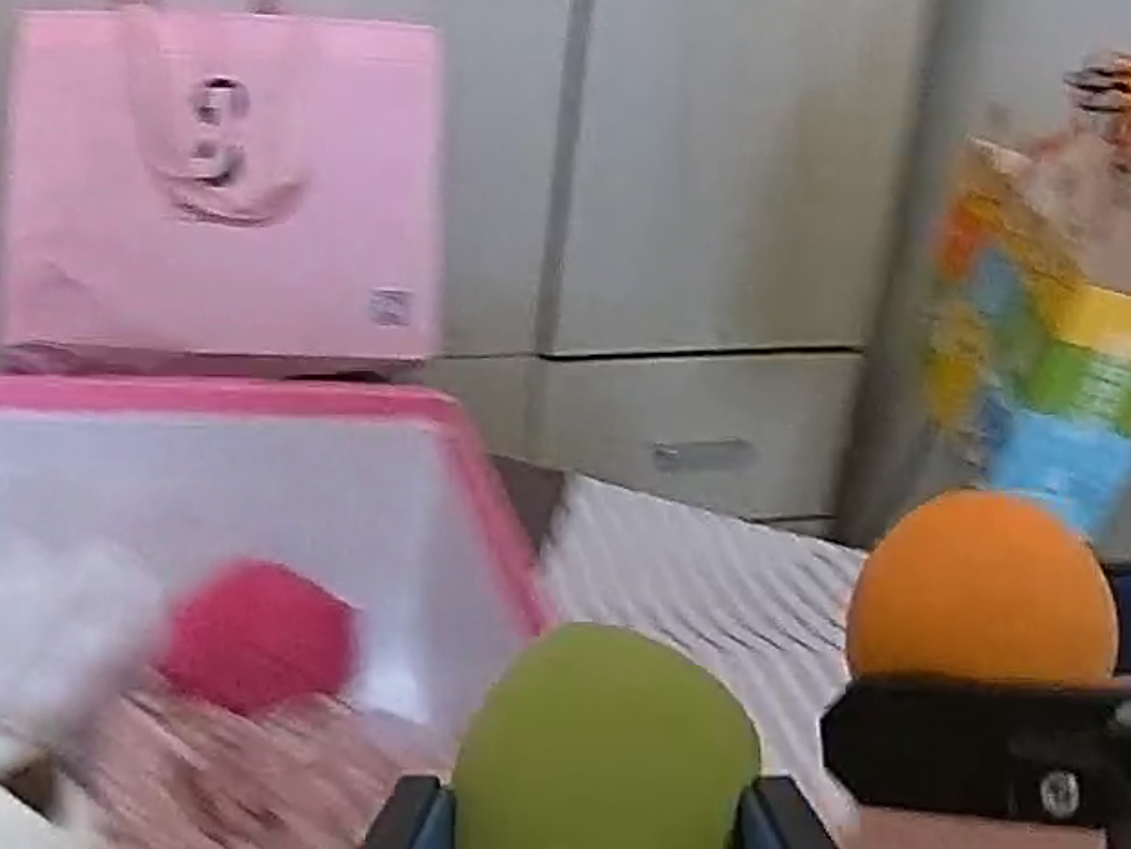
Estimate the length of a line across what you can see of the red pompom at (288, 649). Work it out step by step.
True span ≈ 5.3 cm
Opposite edges: (174, 610), (353, 672)
Apparent span = √((353 − 174)² + (672 − 610)²) = 189 px
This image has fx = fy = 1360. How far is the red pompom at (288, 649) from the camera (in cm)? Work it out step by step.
Depth = focal length × true span ÷ apparent span = 1360 × 5.3 ÷ 189 = 38.1 cm
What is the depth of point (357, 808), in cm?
33.3
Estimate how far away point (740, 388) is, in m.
1.308
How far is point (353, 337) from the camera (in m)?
0.948
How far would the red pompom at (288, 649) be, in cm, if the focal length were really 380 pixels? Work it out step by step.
Depth = focal length × true span ÷ apparent span = 380 × 5.3 ÷ 189 = 10.7 cm
